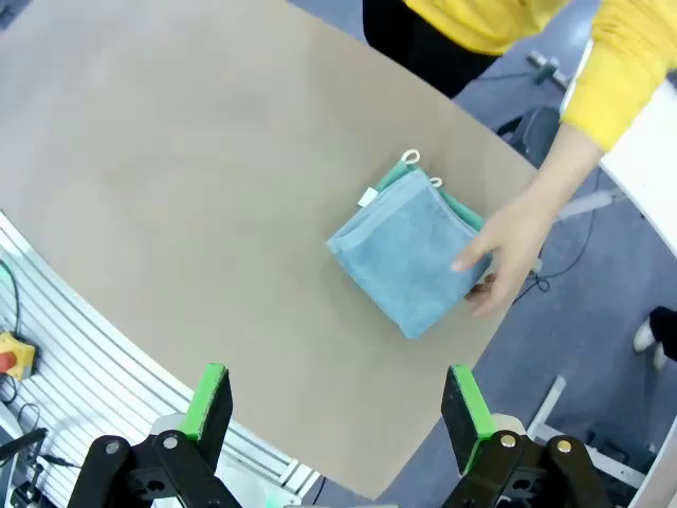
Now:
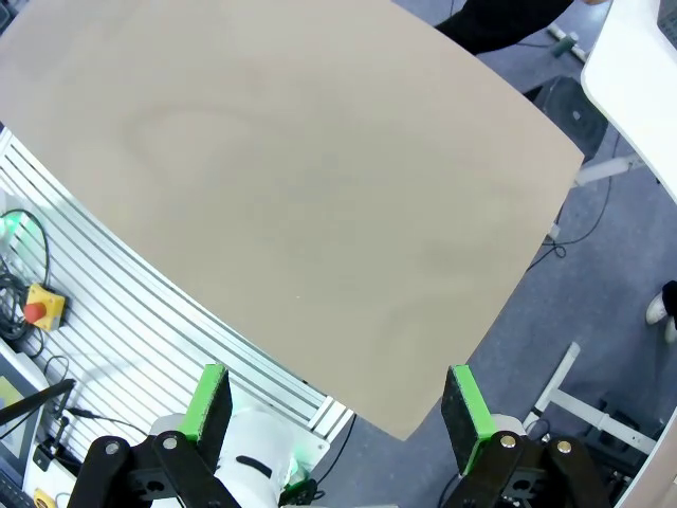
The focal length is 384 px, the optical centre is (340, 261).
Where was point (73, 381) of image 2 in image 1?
[45, 430]
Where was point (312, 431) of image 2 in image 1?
[283, 486]
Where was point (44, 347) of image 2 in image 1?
[18, 394]
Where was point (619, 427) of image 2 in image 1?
[606, 461]
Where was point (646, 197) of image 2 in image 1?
[631, 224]
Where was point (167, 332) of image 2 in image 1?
[135, 386]
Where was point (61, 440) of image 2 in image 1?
[37, 485]
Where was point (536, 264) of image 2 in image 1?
[519, 299]
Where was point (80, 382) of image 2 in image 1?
[53, 431]
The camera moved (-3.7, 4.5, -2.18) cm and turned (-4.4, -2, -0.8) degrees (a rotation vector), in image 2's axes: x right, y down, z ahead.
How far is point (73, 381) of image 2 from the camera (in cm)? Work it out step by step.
Match in image 1: (45, 430)
Lens distortion: too large to triangulate
Depth ≈ 60.8 cm
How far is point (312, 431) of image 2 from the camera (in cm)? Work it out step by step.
Match in image 1: (283, 486)
Lens distortion: too large to triangulate
Depth ≈ 69.0 cm
